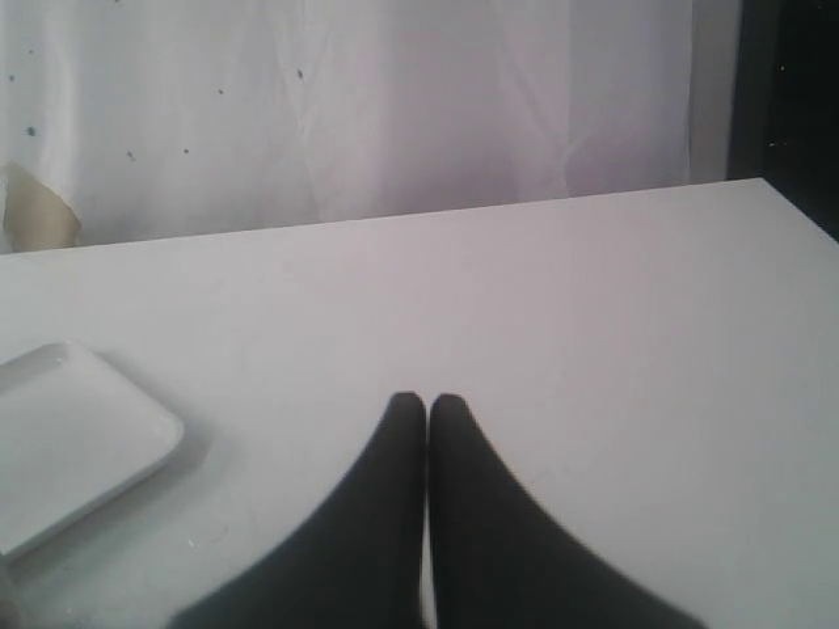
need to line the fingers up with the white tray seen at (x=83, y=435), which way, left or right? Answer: That's left.
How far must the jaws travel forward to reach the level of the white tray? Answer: The white tray: 0.292 m.
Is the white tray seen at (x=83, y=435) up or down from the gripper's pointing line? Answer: It's down.
